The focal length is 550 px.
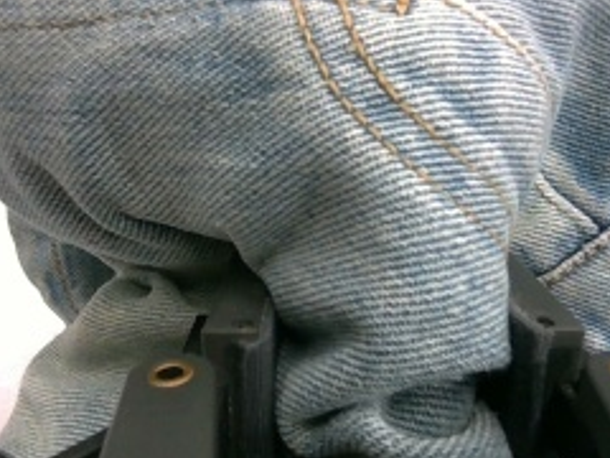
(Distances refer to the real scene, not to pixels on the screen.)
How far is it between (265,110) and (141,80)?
0.058 feet

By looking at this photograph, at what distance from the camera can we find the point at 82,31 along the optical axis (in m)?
0.075

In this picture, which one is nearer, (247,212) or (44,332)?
(247,212)

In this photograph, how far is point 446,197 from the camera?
0.069 metres

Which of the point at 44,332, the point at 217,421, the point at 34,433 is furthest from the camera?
the point at 44,332

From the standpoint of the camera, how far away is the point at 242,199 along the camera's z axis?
74 millimetres

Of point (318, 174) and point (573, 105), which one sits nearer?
point (318, 174)

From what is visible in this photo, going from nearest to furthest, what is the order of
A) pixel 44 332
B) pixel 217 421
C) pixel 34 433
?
1. pixel 217 421
2. pixel 34 433
3. pixel 44 332

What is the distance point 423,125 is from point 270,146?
0.063ft

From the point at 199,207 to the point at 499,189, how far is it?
0.132ft

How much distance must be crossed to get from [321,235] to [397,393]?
0.076ft

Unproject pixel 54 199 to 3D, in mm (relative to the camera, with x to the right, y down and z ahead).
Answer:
(-38, -4, 85)

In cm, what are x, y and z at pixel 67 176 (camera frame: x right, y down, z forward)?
(-3.3, -0.7, 7.9)

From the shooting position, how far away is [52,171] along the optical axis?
0.080 meters

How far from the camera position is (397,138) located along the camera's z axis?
0.068 meters

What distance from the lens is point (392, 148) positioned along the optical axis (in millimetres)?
68

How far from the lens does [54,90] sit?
77mm

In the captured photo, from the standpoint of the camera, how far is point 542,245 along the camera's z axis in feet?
0.304

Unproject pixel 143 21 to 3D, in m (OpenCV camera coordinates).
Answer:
(-0.021, -0.027, 0.073)

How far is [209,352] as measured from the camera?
0.230ft

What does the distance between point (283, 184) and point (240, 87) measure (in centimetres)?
1.3

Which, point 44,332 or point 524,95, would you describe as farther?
point 44,332
